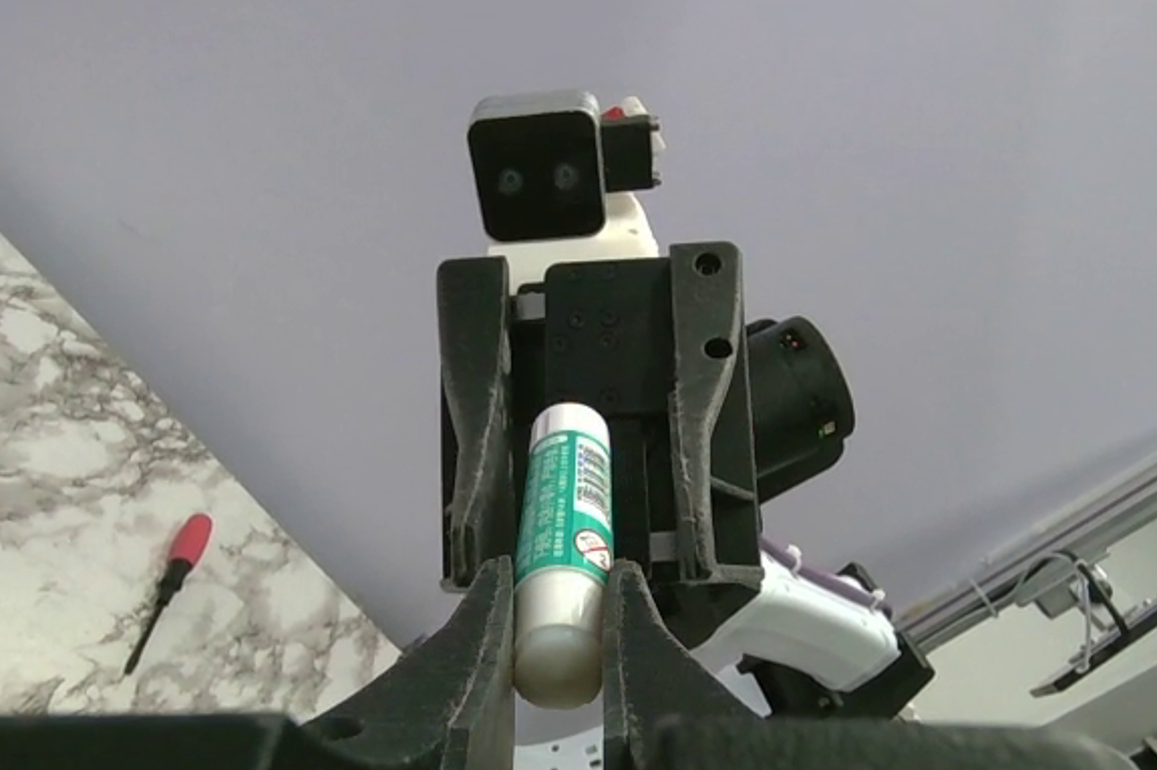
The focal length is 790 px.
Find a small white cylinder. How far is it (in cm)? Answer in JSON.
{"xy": [566, 521], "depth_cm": 15.6}
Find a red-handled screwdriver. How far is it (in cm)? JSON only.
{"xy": [190, 541], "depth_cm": 63.2}
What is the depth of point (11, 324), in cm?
63.2
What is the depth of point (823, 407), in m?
0.316
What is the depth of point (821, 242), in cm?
70.9
